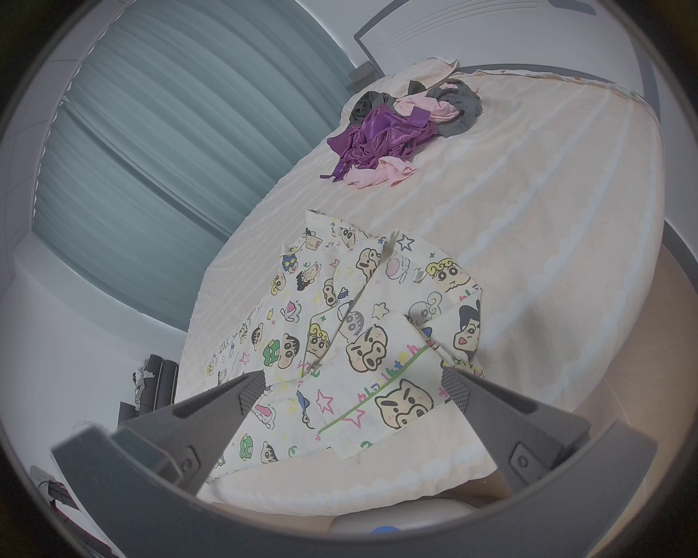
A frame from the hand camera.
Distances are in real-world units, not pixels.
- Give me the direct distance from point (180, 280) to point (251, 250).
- 157.6 cm.
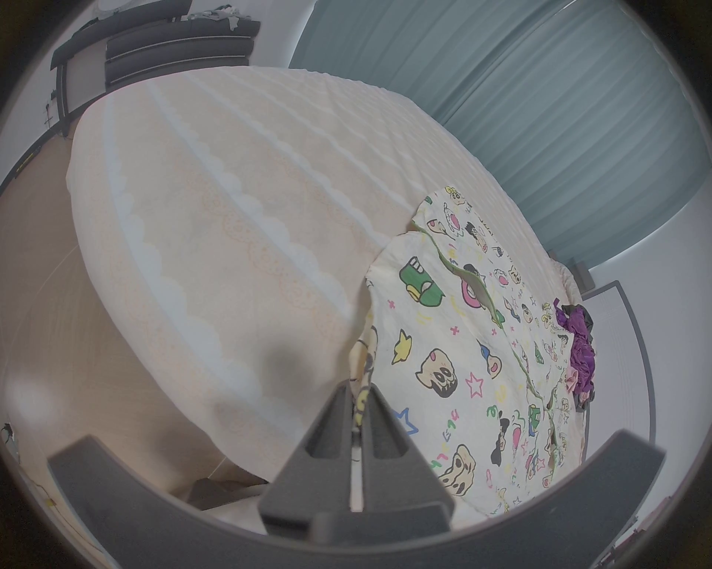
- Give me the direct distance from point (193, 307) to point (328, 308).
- 7.9 cm.
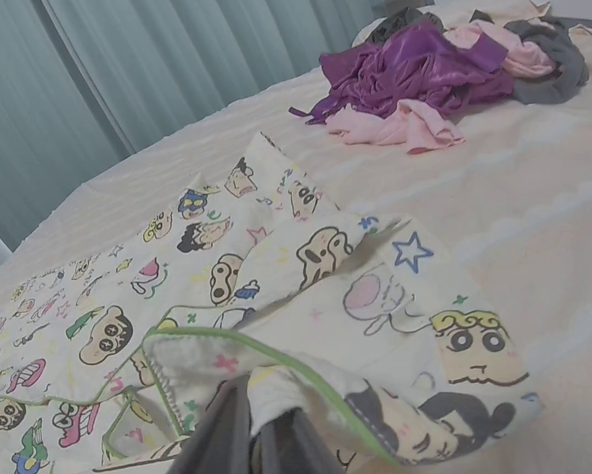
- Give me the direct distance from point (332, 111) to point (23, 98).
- 189.6 cm.
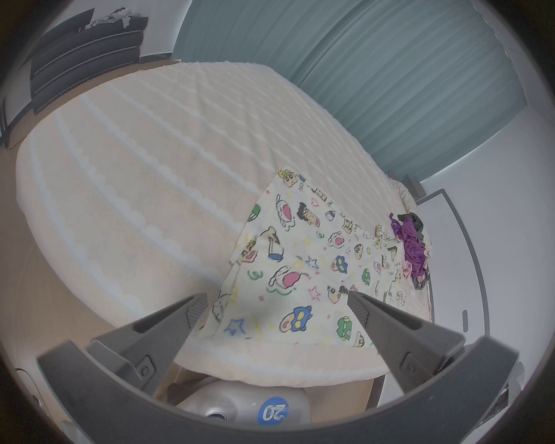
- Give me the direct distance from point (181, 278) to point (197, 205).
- 9.8 cm.
